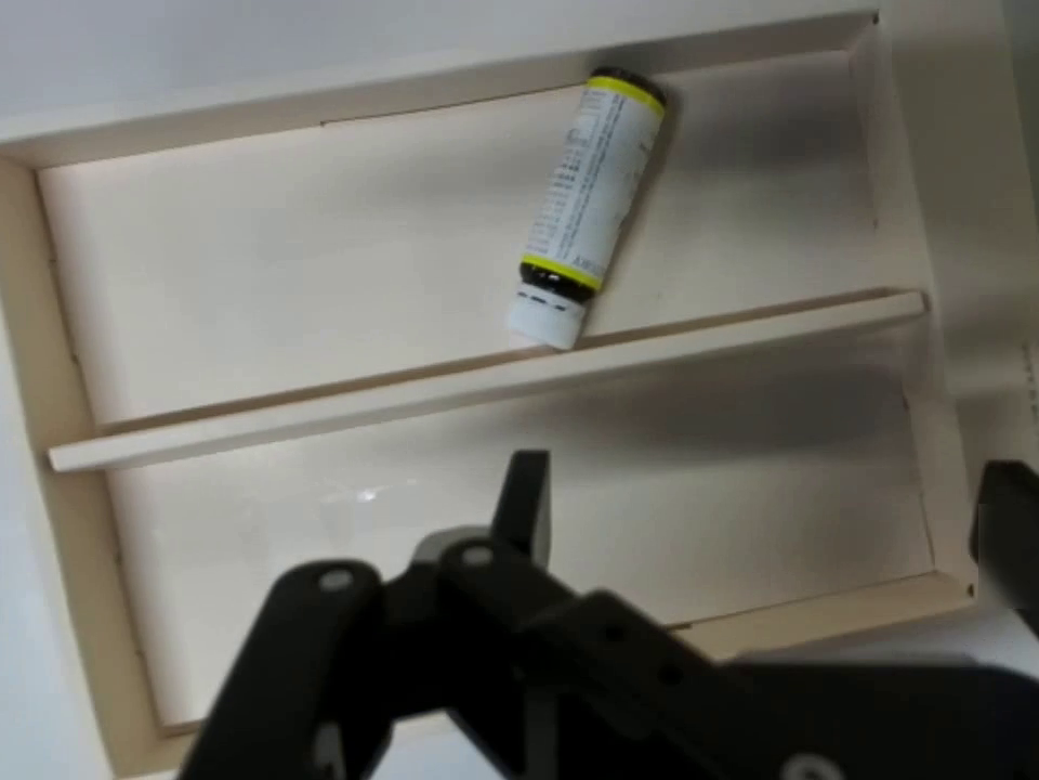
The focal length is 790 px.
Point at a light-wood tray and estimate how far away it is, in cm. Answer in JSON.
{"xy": [486, 379], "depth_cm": 22.8}
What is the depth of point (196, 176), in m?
0.23
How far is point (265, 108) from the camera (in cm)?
22.2
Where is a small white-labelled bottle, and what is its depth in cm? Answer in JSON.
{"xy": [594, 183], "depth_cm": 23.4}
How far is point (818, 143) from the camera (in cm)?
25.2
